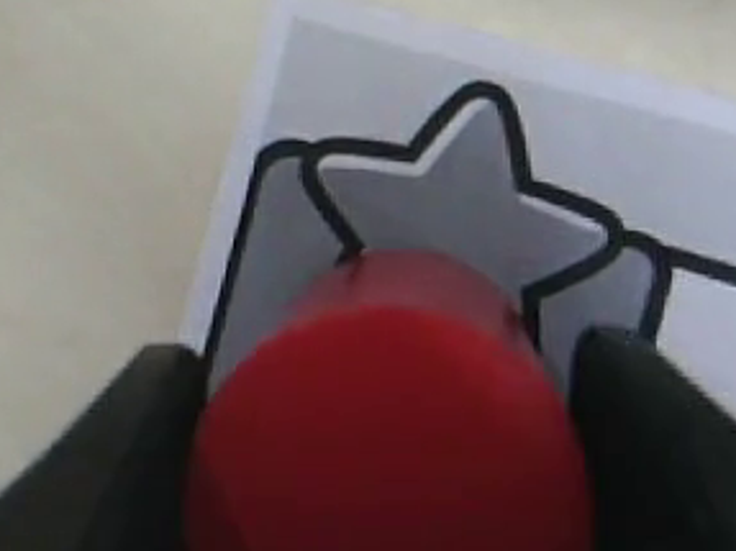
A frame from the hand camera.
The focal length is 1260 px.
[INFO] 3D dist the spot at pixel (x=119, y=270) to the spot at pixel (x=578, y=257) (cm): 5.8
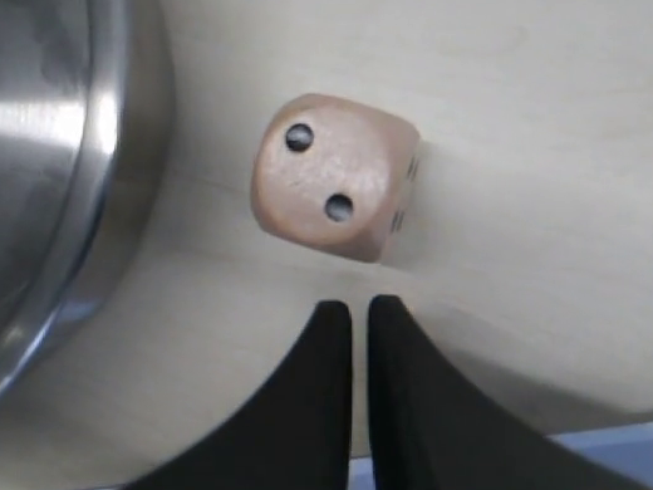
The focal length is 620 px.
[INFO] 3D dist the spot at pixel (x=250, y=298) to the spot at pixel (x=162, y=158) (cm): 4.1
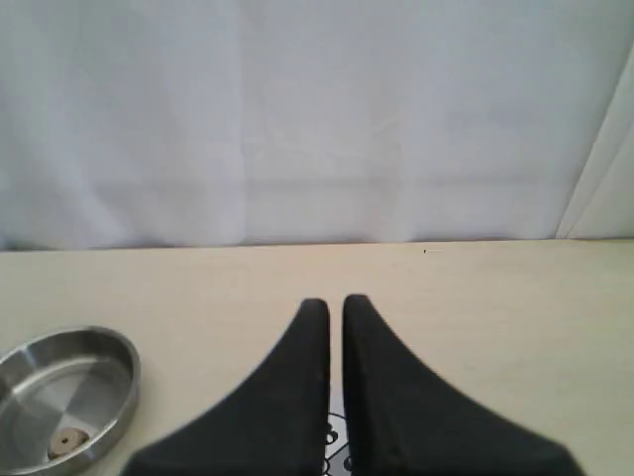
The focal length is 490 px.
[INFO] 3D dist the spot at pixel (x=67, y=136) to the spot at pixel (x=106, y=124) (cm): 5.9
